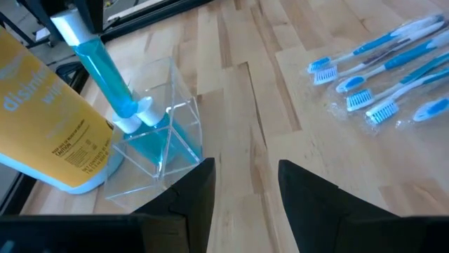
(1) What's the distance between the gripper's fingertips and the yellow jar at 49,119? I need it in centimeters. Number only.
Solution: 23
